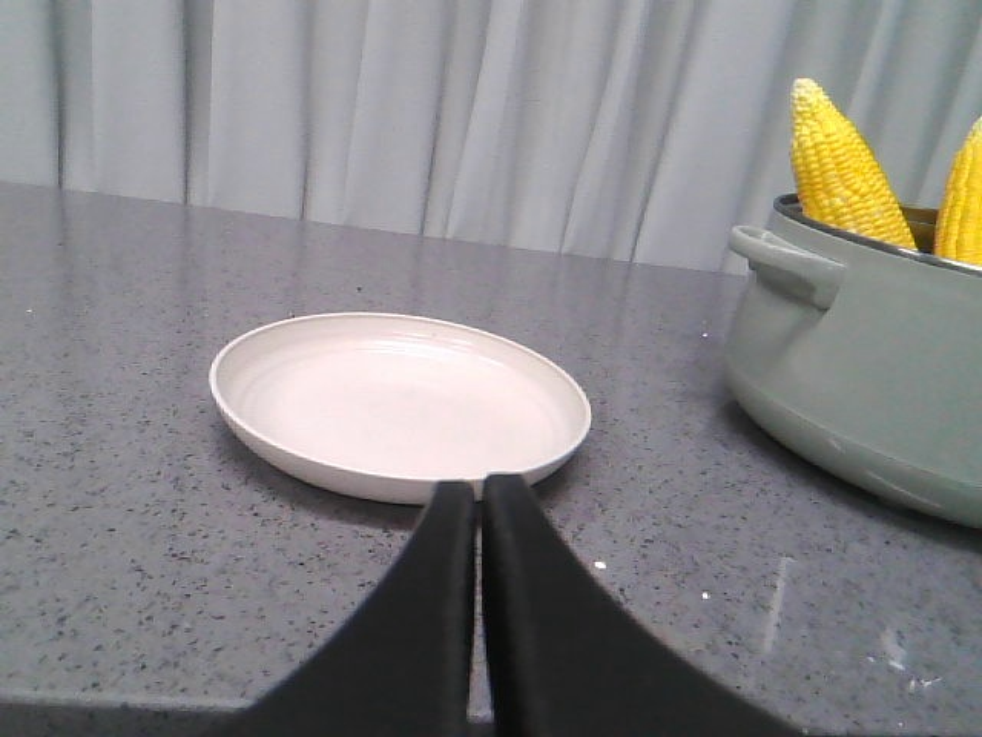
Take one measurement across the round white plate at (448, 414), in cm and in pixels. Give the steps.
Actual size: about 18.7 cm
Edges: (211, 385), (587, 432)
Size in the image = sqrt((587 - 211)^2 + (432 - 385)^2) = 379 px
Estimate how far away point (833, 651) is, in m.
0.299
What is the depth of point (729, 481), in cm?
41.6
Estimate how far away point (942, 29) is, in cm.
82.5
